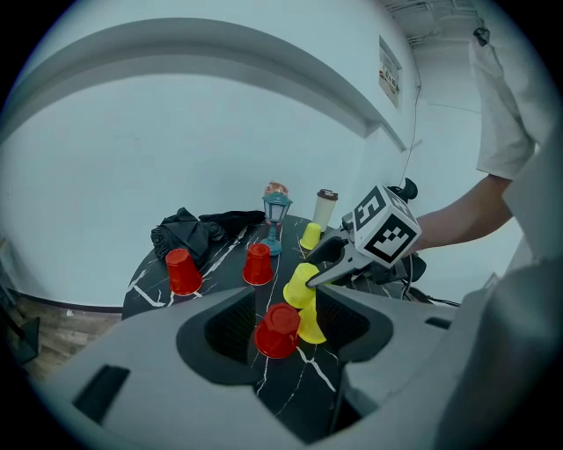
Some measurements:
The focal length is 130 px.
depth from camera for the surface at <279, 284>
roughly 297 mm

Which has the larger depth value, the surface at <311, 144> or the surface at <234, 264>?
the surface at <311, 144>

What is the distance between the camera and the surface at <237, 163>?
roughly 548 mm

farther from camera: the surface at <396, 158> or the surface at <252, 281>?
the surface at <396, 158>

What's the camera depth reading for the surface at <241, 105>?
roughly 439 mm

